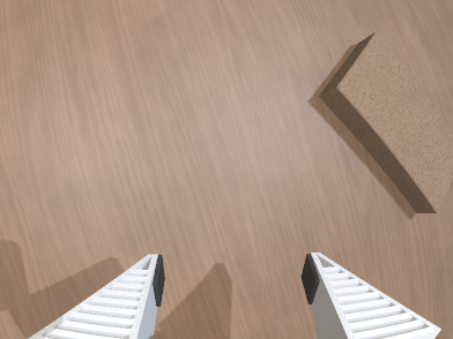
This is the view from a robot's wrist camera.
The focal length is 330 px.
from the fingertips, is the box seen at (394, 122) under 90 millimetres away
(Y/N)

N.

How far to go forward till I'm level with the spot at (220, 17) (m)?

Around 0.117 metres.

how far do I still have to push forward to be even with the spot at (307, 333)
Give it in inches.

Around 0.8 inches.

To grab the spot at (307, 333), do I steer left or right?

Right.

